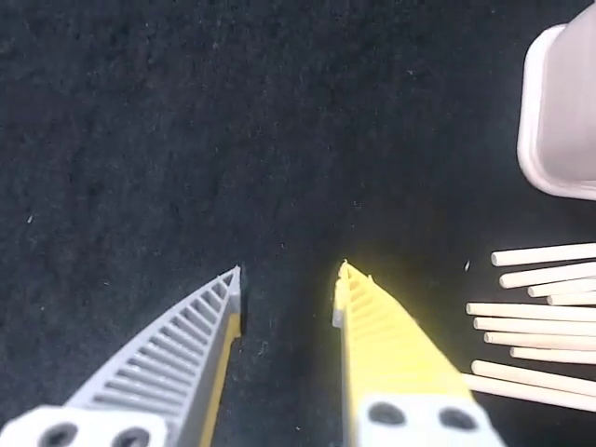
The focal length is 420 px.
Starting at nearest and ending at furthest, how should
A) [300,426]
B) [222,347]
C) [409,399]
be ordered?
1. [409,399]
2. [222,347]
3. [300,426]

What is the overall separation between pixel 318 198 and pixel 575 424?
0.134 metres

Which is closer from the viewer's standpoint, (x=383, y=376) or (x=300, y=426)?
(x=383, y=376)

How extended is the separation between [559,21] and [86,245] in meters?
0.221

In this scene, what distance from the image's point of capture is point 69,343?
0.555 feet

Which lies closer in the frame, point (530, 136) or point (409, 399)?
point (409, 399)

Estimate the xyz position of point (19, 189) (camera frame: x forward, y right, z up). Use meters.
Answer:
(0.175, -0.111, 0.012)

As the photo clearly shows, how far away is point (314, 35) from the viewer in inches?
7.18

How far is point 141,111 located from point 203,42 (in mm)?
40

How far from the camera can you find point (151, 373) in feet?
0.287

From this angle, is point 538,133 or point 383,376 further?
point 538,133

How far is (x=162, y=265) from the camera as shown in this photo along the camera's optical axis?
0.565 feet

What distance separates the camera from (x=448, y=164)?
0.177 m

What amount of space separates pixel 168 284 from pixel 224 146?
0.201 ft

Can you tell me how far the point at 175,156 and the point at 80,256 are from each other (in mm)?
56

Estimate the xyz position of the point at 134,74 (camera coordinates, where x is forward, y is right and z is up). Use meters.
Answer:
(0.181, -0.065, 0.061)

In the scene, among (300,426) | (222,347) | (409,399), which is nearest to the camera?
(409,399)

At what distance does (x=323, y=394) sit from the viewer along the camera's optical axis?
0.549 feet

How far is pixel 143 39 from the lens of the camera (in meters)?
0.182

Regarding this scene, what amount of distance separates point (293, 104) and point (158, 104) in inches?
2.24

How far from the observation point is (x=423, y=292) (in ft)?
0.561

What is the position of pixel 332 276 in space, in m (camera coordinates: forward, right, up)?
(0.172, 0.018, -0.024)

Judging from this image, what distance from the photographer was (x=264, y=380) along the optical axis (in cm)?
16.8
